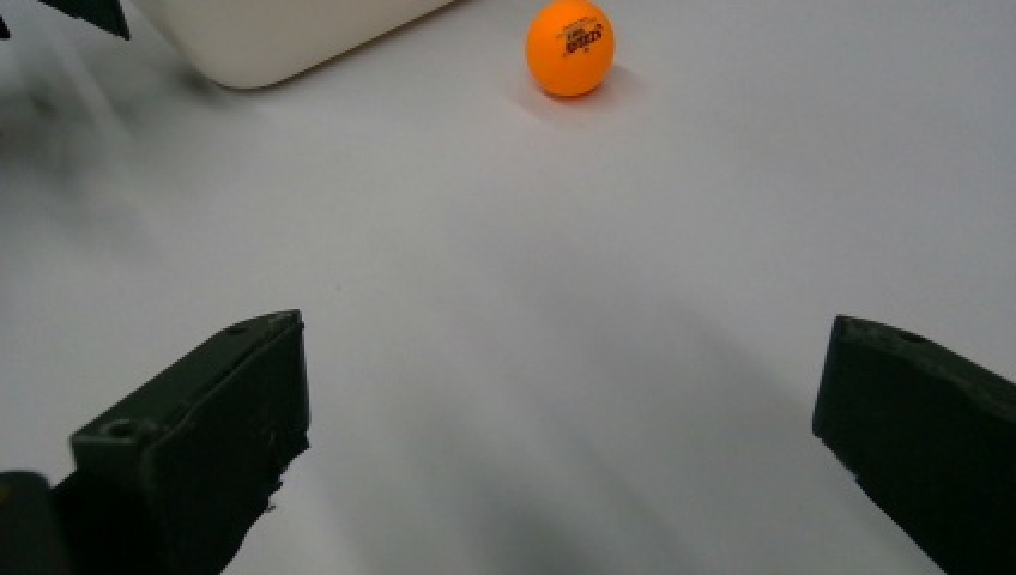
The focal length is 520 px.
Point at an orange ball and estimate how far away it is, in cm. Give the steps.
Pixel: (569, 41)
Opposite edges: (528, 47), (614, 47)
Apparent span = 614 - 528 = 86 px
Real span ≈ 3.7 cm
Depth = focal length × real span / apparent span = 520 × 3.7 / 86 = 22.4 cm
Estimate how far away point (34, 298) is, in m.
0.198
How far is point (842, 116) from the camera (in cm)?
22.1
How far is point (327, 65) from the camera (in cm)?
28.0
